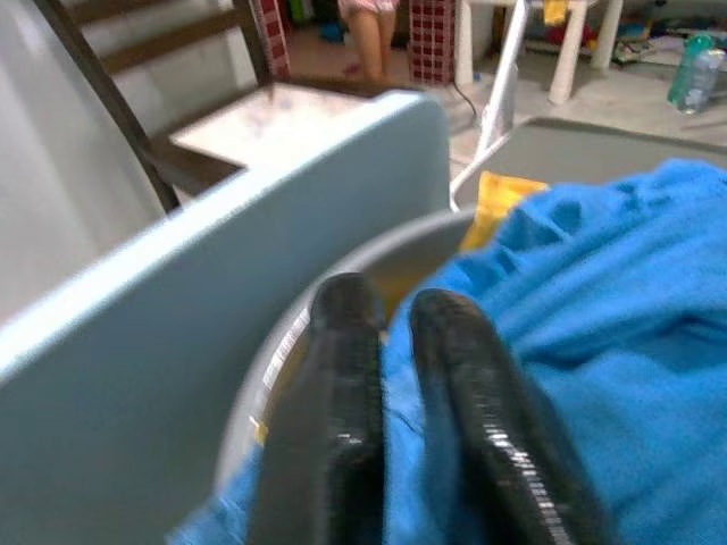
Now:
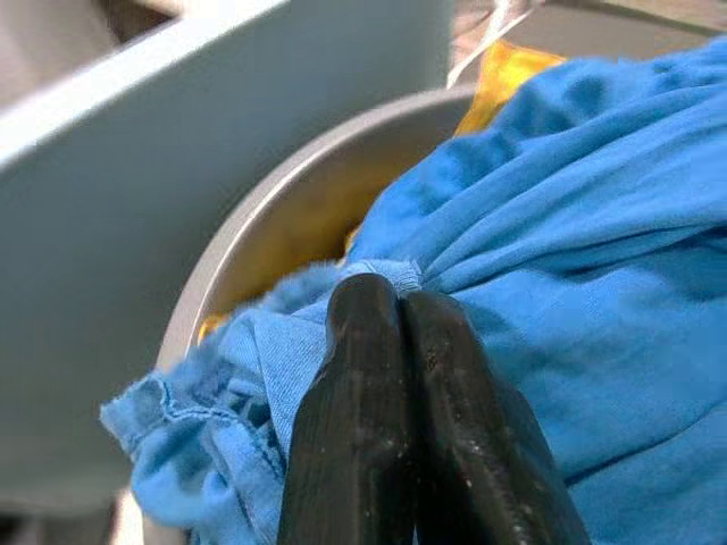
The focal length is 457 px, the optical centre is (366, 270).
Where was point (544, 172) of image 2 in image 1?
[539, 277]
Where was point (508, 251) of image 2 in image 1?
[518, 339]
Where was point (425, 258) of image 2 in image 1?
hidden
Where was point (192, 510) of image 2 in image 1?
out of view
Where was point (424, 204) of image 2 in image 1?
hidden
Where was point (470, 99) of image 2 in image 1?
[472, 218]
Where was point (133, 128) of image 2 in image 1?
[202, 256]
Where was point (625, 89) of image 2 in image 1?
[594, 208]
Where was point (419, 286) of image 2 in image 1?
hidden
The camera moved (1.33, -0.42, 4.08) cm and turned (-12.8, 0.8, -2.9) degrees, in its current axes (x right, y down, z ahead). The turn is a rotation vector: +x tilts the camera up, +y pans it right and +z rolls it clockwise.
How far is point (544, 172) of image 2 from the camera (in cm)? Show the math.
Same point in image 1: (539, 277)
Lens distortion: small
Corrected for the turn = (539, 277) rotated by (12.8, -0.8, 2.9) degrees = (537, 183)
Disparity in y = 183 - 172 = 11 px
Pixels from centre = 183 - 270 = -87 px
Depth = (focal length * move down - pixels from centre * move ahead) / disparity = (457 * (-0.42) - (-87) * 4.08) / 11 = (-191.94 - (-354.96)) / 11 = 163.02 / 11 = 14.8 cm
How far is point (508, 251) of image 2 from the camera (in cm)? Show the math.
Same point in image 1: (518, 339)
Lens distortion: small
Corrected for the turn = (518, 339) rotated by (12.8, -0.8, 2.9) degrees = (508, 244)
Disparity in y = 244 - 251 = -7 px, too small to triangulate
Depth: about 11.9 cm
